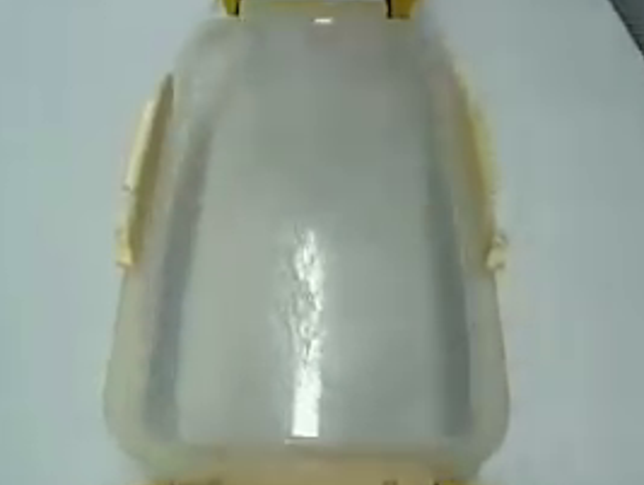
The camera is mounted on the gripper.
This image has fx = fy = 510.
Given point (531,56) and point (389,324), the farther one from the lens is point (531,56).
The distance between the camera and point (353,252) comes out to 163 millimetres.
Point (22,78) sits 246 millimetres from the camera.
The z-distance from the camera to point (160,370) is 144 millimetres.
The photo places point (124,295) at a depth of 162 millimetres.
